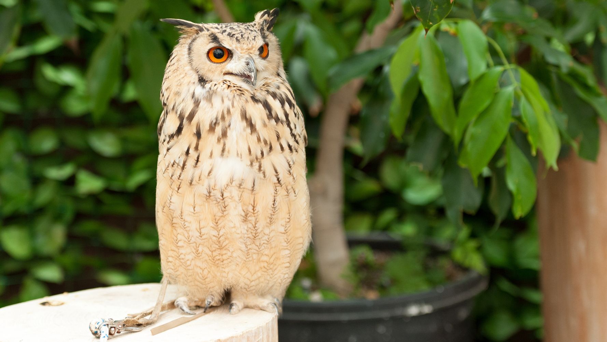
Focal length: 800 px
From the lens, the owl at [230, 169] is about 43.2 inches away.
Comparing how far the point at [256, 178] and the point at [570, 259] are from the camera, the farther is the point at [570, 259].
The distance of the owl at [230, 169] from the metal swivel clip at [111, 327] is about 10.5 inches.
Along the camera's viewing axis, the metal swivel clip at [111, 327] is 42.5 inches out.
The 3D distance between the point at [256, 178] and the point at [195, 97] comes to 5.5 inches.
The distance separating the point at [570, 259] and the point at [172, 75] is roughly 36.3 inches.
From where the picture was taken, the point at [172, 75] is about 44.7 inches away.
